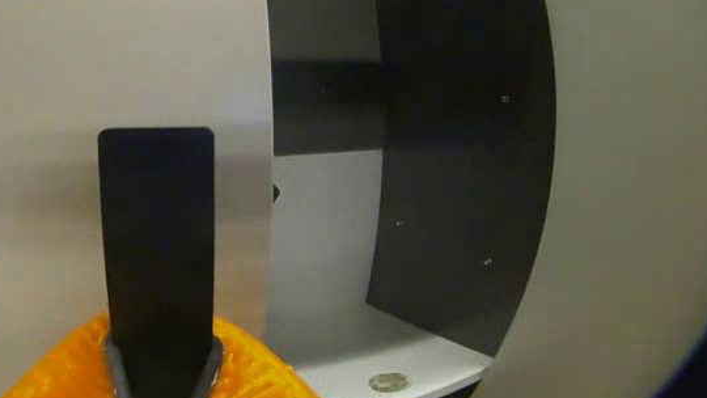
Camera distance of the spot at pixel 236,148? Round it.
It's roughly 17 centimeters from the lens.
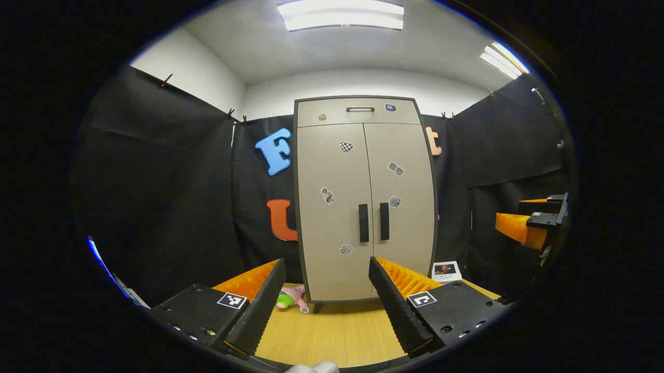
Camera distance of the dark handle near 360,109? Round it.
It's roughly 61 centimeters from the lens.
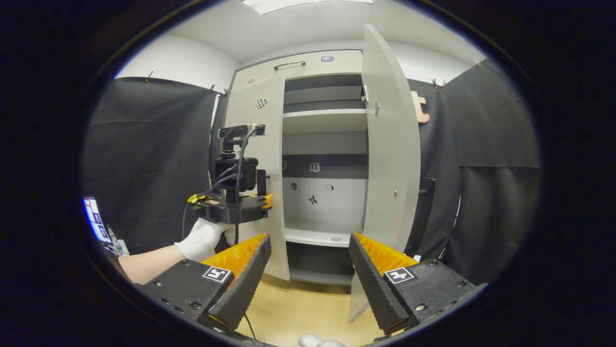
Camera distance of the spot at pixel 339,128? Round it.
It's roughly 61 centimeters from the lens.
